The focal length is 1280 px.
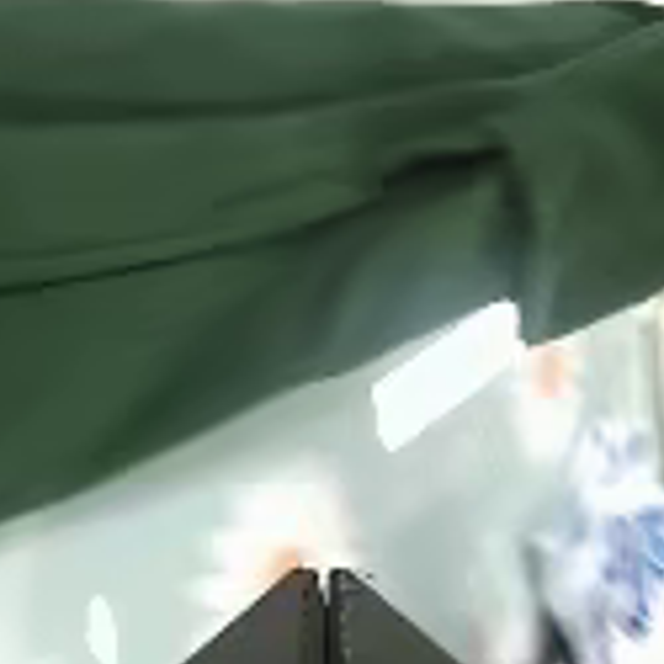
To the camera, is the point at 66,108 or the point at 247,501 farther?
the point at 247,501

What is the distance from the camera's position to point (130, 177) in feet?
1.35

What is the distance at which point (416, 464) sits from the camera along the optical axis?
625 millimetres

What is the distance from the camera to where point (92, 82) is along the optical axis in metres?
0.40

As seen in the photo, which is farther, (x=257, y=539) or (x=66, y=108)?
(x=257, y=539)

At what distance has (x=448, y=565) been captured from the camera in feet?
2.18

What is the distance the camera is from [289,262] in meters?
0.48

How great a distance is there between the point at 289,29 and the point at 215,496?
179mm

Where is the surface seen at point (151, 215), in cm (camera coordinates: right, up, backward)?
(-5.8, 3.8, -41.8)

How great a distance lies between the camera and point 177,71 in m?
0.44

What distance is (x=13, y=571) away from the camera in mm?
384

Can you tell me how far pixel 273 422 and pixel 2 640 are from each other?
159 mm

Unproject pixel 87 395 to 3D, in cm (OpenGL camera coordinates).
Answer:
(-7.6, -2.0, -39.7)

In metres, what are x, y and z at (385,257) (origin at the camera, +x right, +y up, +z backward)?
(0.021, 0.029, -0.497)

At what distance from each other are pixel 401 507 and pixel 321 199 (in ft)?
0.61

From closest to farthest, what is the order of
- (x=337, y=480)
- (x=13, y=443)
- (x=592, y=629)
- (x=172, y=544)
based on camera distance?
1. (x=13, y=443)
2. (x=172, y=544)
3. (x=337, y=480)
4. (x=592, y=629)

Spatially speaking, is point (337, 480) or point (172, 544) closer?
point (172, 544)

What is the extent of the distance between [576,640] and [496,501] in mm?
142

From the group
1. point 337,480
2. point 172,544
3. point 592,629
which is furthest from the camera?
point 592,629

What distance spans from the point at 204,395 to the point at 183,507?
0.04 m

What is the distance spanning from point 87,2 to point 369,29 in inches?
6.34

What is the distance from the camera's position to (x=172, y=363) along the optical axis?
43.4 centimetres

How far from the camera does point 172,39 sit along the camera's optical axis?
1.429ft
